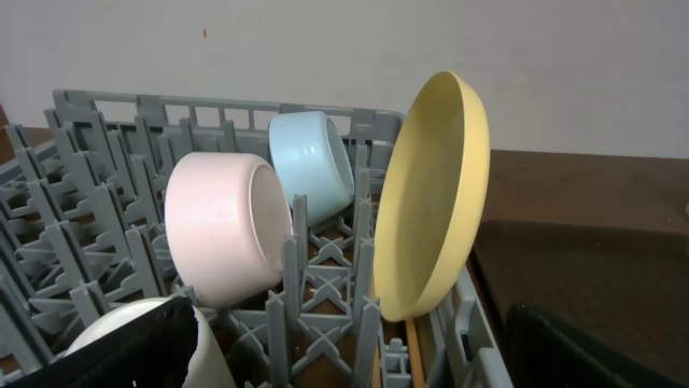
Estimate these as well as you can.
how far till the fingertips are even with the yellow plate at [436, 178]
Round it. Answer: Estimated 0.19 m.
Where is the light blue bowl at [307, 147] left-right relative to the gripper fingers, and how far? Round it. Answer: Approximately 0.04 m to the left.
is the gripper right of the yellow plate
Write 1 for yes and 0 for no. Answer: 0
Tell me the gap between the fingertips and the brown tray at [604, 276]. Round it. Answer: My estimate: 0.38 m.
Would moving the gripper 0.4 m in its pointing direction leave it still before the light blue bowl? Write 1 for yes and 0 for no. Answer: 0
